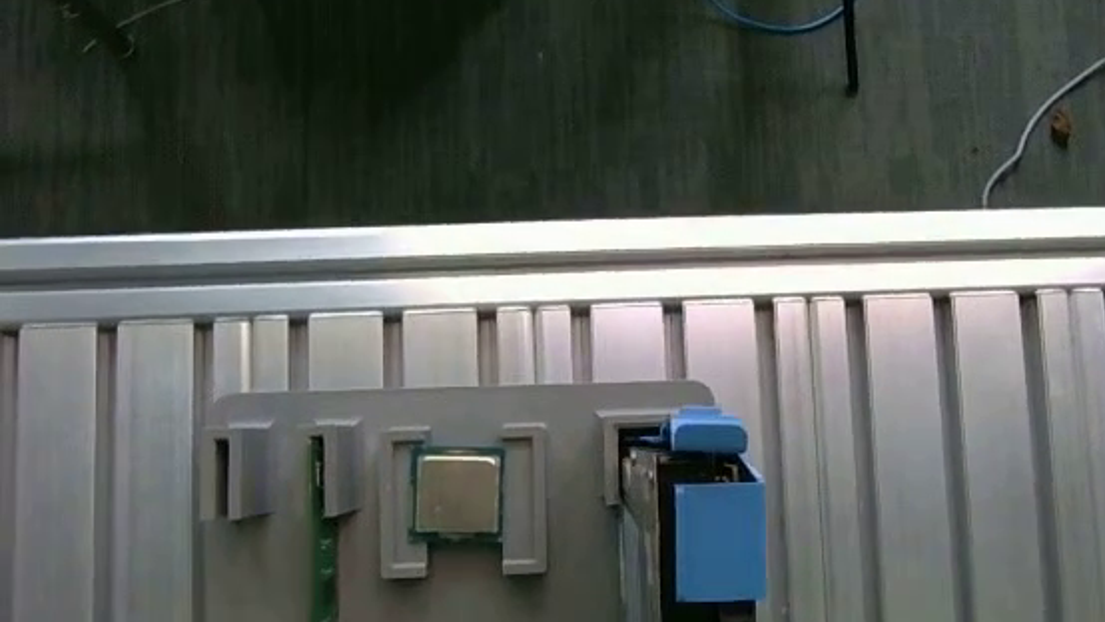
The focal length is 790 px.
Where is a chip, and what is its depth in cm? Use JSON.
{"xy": [455, 497], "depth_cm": 30.6}
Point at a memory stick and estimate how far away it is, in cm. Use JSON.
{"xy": [322, 617], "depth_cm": 29.5}
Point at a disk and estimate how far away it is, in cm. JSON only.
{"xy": [689, 515], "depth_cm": 17.3}
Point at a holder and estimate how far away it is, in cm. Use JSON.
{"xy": [523, 535], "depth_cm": 31.1}
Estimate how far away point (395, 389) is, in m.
0.322
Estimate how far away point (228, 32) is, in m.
1.141
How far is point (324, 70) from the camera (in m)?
1.145
